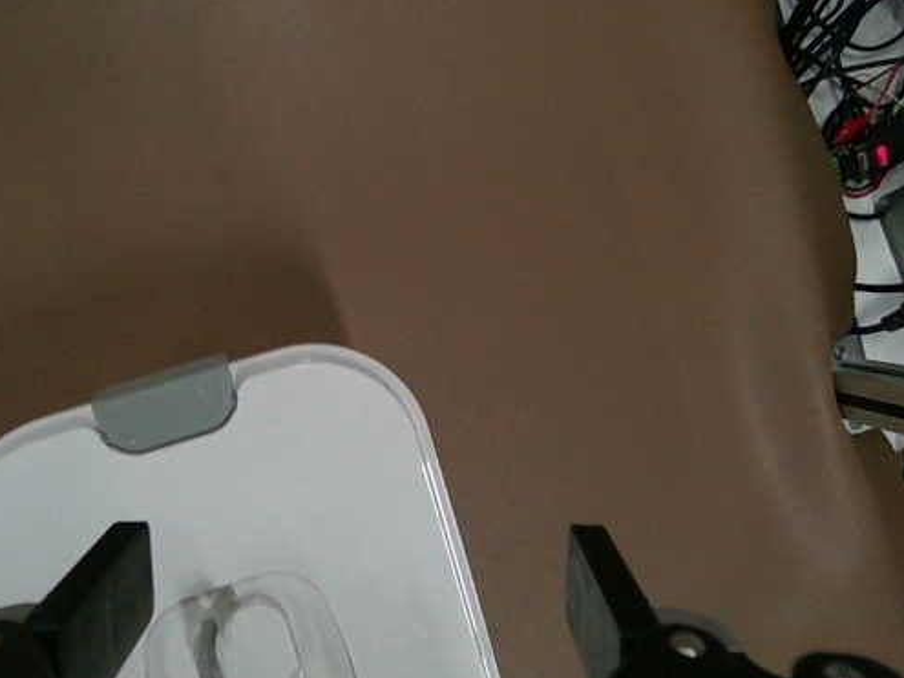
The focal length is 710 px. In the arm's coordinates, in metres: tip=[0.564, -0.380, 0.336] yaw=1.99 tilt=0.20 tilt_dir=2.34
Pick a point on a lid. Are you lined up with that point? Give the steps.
Lid: pixel (315, 589)
Spot straight below the gripper: (314, 414)
Offset right in the image ≈ -0.002 m
Offset up in the image ≈ -0.089 m
Image right, in the arm's axes = (cos(yaw), sin(yaw)) = (cos(1.99), sin(1.99)) = (-0.407, 0.913)
Image up, in the arm's axes = (-sin(yaw), cos(yaw)) = (-0.913, -0.407)
Move = offset right * image right + offset up * image up = -0.002 * (-0.407, 0.913) + (-0.089) * (-0.913, -0.407) = (0.082, 0.034) m
Target = tip + move = (0.564, -0.380) + (0.082, 0.034) = (0.646, -0.346) m
Distance to move = sqrt(0.082^2 + 0.034^2) = 0.089 m
Lined up (within 0.02 m)? 0.089 >= 0.02, so no
